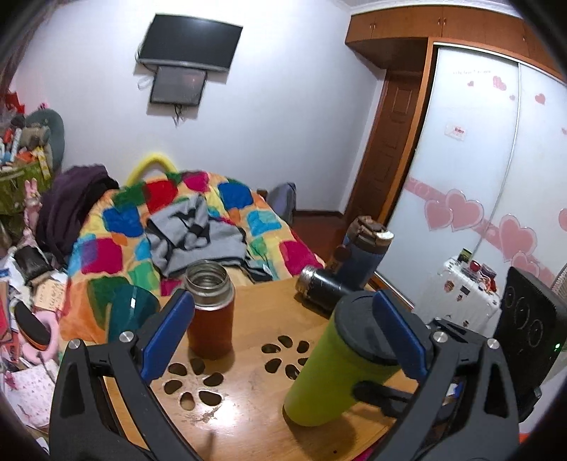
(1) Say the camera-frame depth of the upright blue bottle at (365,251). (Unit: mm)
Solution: 352
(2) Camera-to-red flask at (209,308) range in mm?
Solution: 193
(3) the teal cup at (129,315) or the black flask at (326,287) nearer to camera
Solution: teal cup
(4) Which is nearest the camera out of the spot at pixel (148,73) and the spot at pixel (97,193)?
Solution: spot at pixel (97,193)
